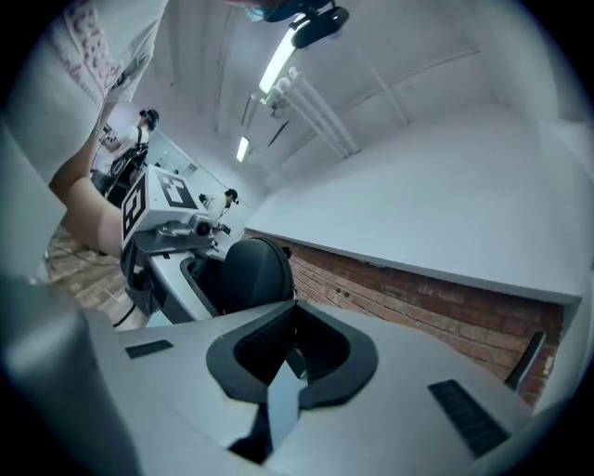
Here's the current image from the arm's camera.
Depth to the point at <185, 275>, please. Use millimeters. Depth: 98 mm.
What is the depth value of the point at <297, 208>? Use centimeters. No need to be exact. Around 205 cm.
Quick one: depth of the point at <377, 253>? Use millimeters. Depth: 723 mm.
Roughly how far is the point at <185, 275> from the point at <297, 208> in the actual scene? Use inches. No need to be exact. Just about 79 in.
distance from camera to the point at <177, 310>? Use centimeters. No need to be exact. Approximately 8 cm.
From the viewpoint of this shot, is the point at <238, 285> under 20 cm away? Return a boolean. true
